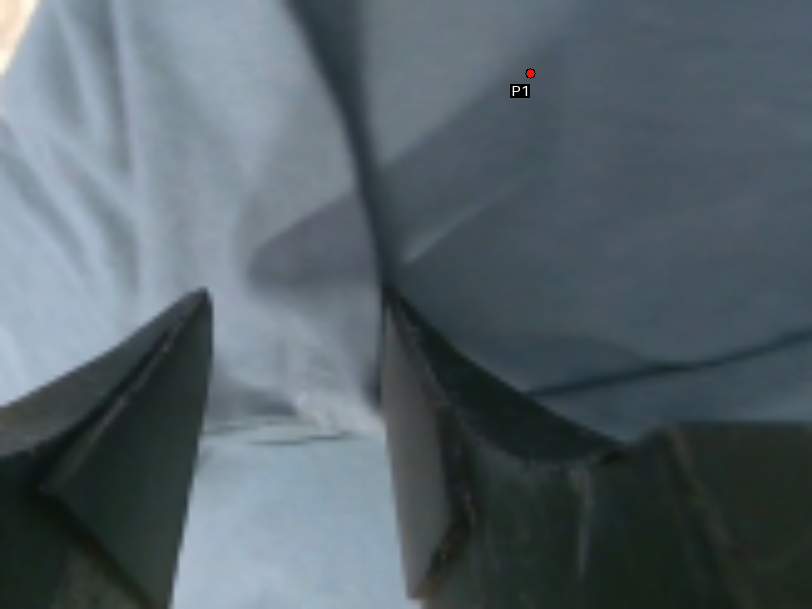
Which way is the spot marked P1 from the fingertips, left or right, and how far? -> right: 0.040 metres
